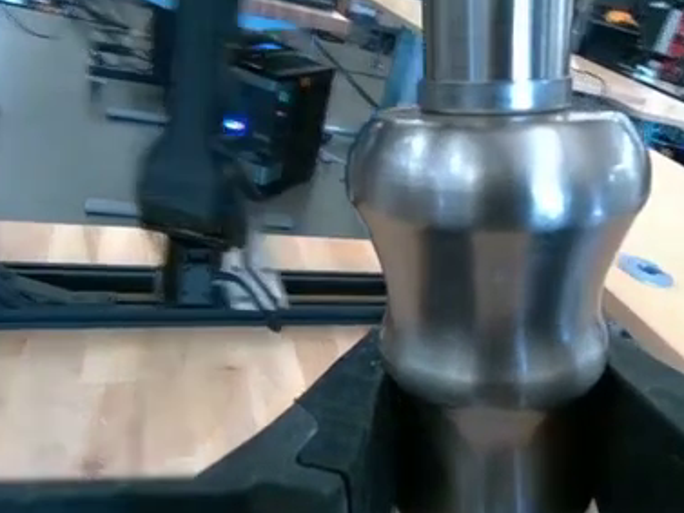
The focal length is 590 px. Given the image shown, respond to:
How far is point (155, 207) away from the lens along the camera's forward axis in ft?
1.624

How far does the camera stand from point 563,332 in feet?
0.243

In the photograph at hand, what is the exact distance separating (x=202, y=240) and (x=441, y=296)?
1.572 feet

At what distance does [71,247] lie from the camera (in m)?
0.640

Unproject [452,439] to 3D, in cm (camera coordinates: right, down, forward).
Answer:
(1.5, 2.5, 7.8)

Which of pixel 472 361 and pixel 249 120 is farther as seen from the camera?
pixel 249 120

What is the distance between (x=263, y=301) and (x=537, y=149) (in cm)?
53.2

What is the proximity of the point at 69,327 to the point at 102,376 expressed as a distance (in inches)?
2.65

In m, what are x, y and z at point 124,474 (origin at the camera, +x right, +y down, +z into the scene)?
(-0.146, 0.149, 0.422)

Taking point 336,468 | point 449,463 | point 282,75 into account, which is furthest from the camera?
point 282,75

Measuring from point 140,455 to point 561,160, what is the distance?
43.4 cm

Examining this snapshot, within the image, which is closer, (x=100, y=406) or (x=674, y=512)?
(x=674, y=512)

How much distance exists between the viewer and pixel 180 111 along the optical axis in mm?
466

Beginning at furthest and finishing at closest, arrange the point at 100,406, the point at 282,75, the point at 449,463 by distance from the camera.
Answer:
the point at 282,75, the point at 100,406, the point at 449,463

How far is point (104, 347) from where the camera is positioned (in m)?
0.528

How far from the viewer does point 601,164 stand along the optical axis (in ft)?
0.218

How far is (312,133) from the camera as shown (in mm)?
2795

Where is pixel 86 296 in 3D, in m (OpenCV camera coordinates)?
(-0.220, 0.035, 0.545)

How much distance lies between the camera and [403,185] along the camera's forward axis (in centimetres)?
7.1

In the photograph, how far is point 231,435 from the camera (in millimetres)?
467

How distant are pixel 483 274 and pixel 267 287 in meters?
0.535

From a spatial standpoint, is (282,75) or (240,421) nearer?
(240,421)

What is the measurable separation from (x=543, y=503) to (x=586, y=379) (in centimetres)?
1.9
